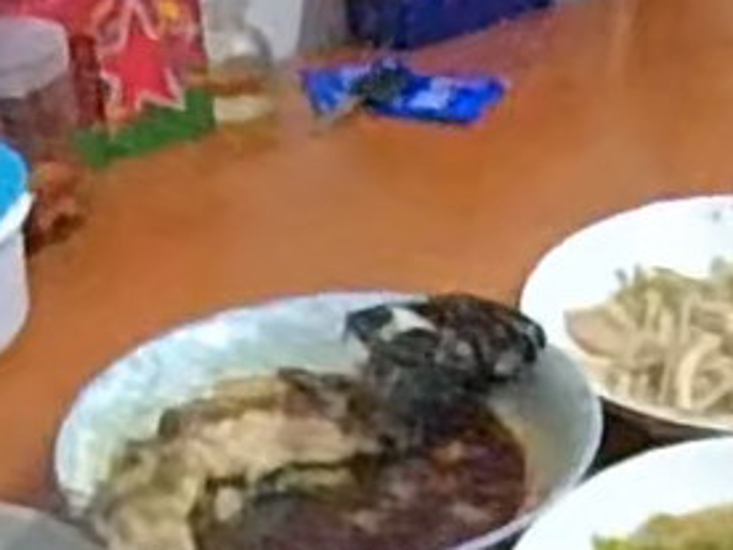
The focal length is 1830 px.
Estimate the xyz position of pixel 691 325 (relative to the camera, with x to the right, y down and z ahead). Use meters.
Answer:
(0.137, 0.021, 0.765)

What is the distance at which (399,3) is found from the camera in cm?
122.3

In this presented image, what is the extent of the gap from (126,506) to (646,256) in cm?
30.9

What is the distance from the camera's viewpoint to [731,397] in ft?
2.382

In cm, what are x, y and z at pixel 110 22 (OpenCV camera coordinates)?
(-14.3, -14.1, 102.5)

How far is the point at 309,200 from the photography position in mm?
1155

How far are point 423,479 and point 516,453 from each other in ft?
0.121

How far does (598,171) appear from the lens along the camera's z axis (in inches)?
47.77

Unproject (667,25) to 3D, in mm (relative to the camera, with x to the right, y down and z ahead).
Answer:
(221, -183, 1328)

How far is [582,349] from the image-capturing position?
77.9 cm

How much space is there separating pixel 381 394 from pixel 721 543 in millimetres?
146

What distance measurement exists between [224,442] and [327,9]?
582 millimetres

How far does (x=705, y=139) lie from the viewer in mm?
1230

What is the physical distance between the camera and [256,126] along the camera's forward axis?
3.771 feet

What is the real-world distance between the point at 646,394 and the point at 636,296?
70 millimetres

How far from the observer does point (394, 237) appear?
3.787 feet

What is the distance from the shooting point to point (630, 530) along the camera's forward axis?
0.649m

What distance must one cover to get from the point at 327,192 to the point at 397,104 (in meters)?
0.085
